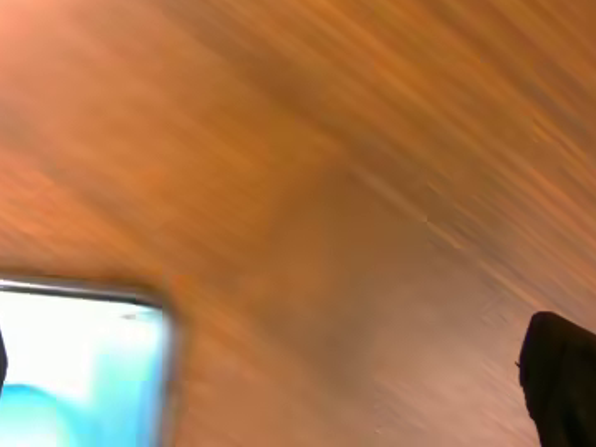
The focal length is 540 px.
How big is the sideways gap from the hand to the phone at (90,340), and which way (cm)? 5 cm left
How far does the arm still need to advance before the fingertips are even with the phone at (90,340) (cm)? 4 cm
